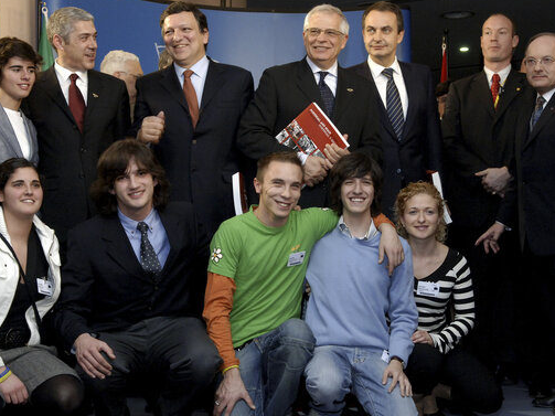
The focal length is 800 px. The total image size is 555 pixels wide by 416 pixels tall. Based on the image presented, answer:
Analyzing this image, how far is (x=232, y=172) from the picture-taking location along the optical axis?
3549 millimetres

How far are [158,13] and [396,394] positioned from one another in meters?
3.77

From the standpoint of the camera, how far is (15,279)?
2937 mm

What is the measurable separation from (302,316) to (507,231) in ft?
4.23

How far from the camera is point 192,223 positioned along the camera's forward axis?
10.7ft

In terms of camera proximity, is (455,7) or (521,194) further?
(455,7)

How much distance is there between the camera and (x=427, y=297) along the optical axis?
3414 millimetres

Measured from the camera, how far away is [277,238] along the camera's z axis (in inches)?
125

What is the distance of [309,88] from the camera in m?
3.50

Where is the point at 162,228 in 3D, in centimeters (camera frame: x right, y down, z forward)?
(-46, 8, 322)

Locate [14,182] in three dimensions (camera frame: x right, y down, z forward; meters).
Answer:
(-0.99, -0.10, 3.05)

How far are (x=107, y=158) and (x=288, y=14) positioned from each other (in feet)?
10.9

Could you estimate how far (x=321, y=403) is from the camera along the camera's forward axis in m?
3.02

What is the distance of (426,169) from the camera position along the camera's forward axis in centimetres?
377

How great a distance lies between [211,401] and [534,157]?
1.83m

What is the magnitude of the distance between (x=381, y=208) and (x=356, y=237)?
9.8 inches

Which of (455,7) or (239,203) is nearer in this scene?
(239,203)

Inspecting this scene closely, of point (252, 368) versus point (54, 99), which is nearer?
point (252, 368)

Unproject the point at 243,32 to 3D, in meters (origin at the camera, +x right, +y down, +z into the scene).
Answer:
(-0.26, -1.34, 6.06)

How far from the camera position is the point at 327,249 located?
3240 millimetres

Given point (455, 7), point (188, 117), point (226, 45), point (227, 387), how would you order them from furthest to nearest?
point (455, 7) → point (226, 45) → point (188, 117) → point (227, 387)

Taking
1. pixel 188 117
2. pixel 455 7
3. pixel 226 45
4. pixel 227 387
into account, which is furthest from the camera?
pixel 455 7

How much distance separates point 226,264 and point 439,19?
7.51 meters
